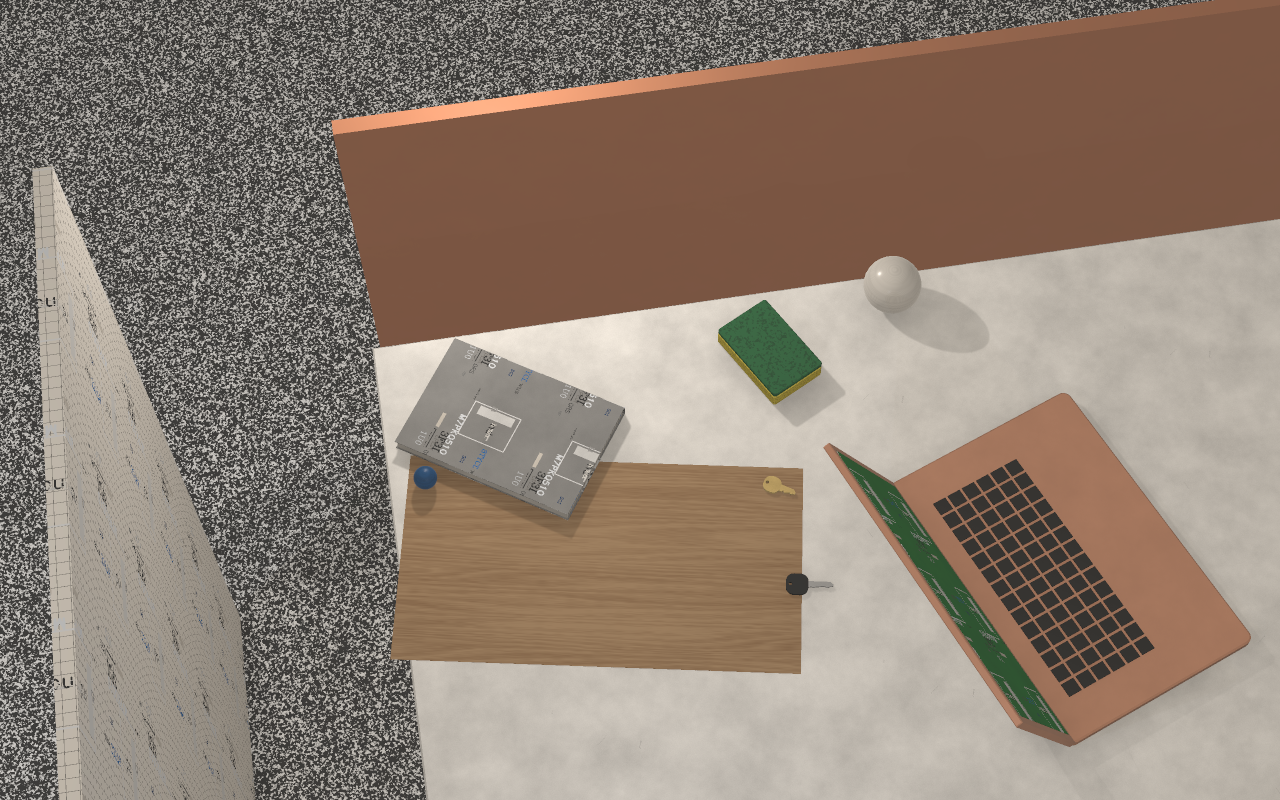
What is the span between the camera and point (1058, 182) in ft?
10.040

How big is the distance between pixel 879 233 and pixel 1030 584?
716 mm

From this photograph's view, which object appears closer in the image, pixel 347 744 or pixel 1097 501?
pixel 1097 501

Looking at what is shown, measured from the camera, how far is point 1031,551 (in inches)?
100.48

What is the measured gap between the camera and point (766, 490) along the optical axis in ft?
8.537

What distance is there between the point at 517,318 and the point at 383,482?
41.5 cm

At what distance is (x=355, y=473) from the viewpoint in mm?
3426

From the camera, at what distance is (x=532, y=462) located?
2.607 m

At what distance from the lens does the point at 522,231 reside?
2.959 m

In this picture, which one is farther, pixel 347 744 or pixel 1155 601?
pixel 347 744

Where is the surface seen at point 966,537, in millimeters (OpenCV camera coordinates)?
(359, 151, 2561)

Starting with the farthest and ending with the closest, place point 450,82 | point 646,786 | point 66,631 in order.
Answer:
point 450,82, point 646,786, point 66,631

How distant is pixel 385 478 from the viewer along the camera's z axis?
3.422 meters

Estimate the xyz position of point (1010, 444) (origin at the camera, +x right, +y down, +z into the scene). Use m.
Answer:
(0.416, 0.050, 2.616)

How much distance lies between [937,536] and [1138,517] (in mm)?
224

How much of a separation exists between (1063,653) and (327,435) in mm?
1348

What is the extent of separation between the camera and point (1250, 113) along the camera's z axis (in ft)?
9.800
